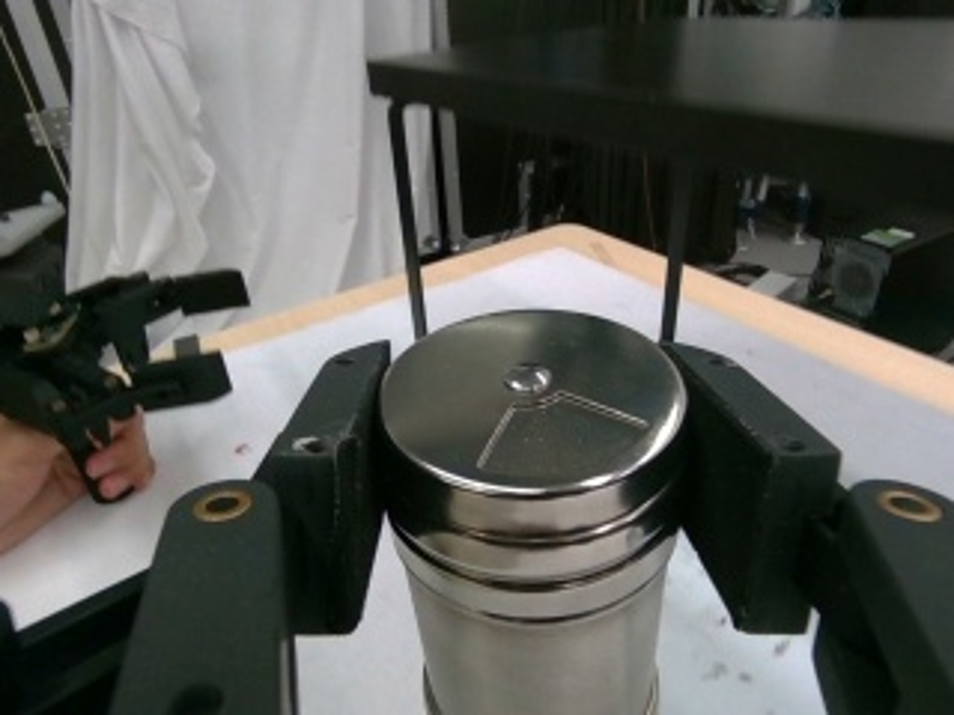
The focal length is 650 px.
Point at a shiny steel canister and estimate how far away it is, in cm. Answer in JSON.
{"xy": [532, 397], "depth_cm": 8.4}
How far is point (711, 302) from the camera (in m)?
0.555
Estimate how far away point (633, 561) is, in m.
0.078
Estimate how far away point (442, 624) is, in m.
0.085
